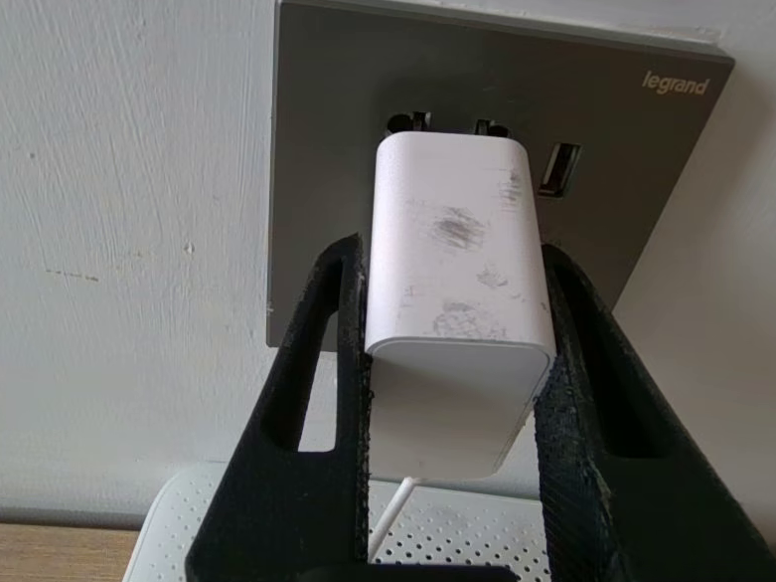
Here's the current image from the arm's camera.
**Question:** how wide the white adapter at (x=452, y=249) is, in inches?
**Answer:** about 1.1 in

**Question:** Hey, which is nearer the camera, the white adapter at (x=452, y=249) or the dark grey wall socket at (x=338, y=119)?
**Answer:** the white adapter

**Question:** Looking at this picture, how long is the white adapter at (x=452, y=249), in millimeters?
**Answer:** about 69 mm

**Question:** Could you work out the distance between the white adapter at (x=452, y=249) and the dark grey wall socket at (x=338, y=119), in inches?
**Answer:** about 1.7 in

